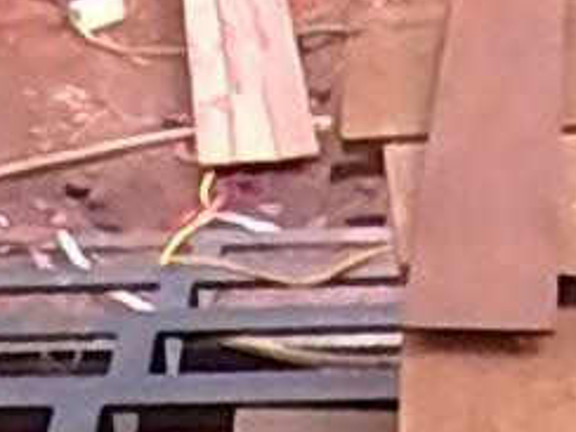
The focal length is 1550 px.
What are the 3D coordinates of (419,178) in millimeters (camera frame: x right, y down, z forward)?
(78, -23, 934)

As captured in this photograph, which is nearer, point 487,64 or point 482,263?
point 482,263

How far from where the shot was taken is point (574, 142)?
0.969 m

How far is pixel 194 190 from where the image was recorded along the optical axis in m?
2.369

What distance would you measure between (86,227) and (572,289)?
144.0 centimetres

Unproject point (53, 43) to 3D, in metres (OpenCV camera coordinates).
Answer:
(-0.427, -0.314, 2.786)

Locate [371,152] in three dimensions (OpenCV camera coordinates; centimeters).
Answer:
(5.5, -4.2, 102.6)

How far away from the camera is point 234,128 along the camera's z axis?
248.6cm

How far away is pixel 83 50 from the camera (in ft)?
9.039

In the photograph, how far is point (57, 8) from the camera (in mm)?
2879

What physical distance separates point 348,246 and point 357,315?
42.7 centimetres

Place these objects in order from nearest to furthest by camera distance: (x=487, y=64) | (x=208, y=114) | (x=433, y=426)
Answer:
(x=433, y=426) → (x=487, y=64) → (x=208, y=114)

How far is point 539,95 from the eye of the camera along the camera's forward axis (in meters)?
1.014

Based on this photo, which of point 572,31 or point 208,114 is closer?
point 572,31

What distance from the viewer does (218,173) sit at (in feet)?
7.747

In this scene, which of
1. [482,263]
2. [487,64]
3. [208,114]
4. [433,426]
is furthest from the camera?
[208,114]

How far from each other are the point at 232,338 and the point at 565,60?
0.674 metres

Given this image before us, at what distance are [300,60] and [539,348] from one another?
1.905m

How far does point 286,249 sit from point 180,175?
34.0 cm

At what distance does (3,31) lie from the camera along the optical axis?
281.7 centimetres

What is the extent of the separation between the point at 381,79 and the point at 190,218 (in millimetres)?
1252

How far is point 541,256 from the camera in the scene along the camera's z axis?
87.2 centimetres
